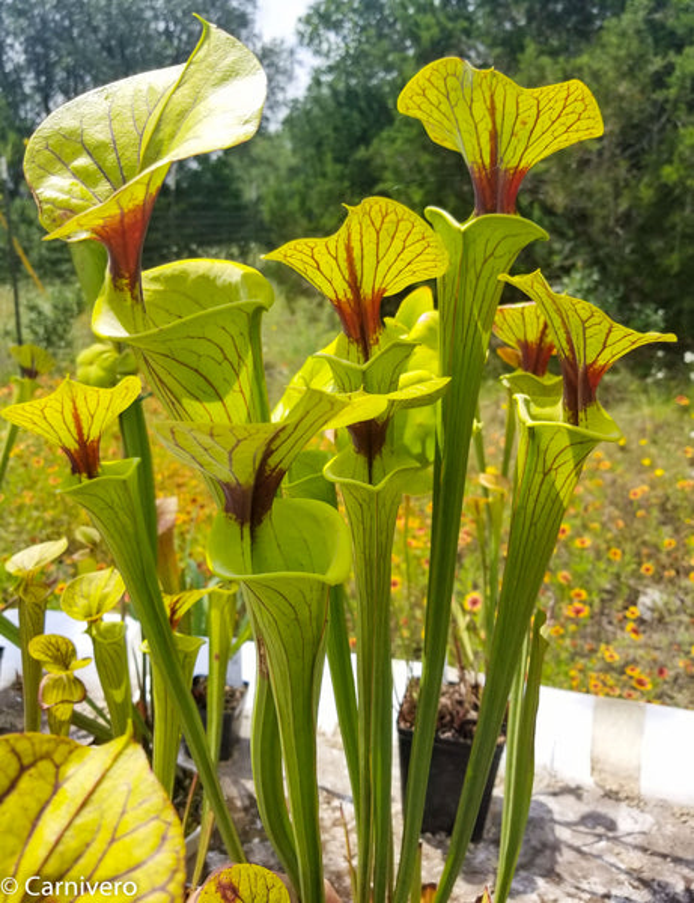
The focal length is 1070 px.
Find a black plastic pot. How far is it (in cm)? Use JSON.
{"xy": [446, 781], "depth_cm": 89.3}
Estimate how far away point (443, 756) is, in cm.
89.2
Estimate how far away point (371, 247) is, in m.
0.465
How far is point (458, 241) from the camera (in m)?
0.485
